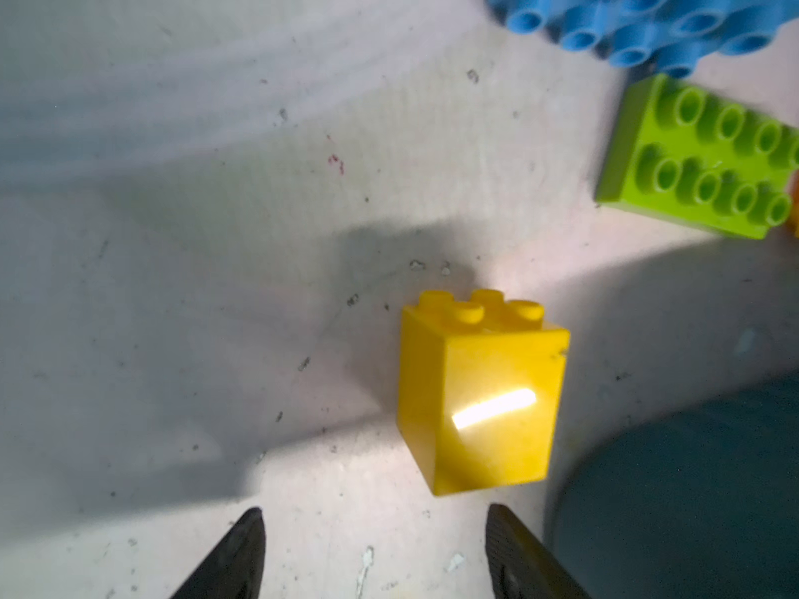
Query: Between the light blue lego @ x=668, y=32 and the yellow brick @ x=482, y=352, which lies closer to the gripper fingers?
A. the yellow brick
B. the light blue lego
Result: A
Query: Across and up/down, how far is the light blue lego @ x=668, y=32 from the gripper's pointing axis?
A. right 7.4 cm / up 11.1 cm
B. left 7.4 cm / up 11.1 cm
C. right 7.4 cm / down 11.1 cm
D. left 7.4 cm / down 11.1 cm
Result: A
